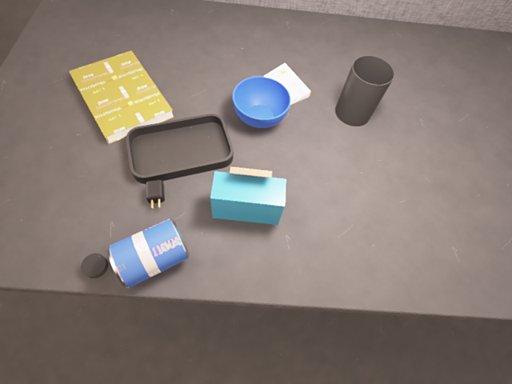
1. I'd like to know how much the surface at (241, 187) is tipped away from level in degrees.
0°
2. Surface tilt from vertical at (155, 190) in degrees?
90°
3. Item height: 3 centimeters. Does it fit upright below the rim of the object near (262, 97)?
Yes
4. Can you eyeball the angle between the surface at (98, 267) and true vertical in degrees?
89°
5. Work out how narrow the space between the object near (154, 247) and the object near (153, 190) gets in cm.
5 centimeters
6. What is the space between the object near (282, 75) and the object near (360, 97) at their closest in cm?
7 centimeters
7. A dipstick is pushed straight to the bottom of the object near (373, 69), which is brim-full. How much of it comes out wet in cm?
12 centimeters
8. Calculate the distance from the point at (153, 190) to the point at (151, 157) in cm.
9 centimeters
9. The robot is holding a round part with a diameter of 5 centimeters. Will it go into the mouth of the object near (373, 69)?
Yes
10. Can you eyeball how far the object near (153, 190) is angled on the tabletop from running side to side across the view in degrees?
80°
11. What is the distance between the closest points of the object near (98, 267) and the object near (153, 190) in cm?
11 centimeters
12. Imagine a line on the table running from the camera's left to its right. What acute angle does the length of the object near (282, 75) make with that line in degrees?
58°
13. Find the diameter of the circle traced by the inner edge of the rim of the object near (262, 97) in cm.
12 centimeters
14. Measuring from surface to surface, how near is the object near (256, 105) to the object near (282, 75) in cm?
4 centimeters
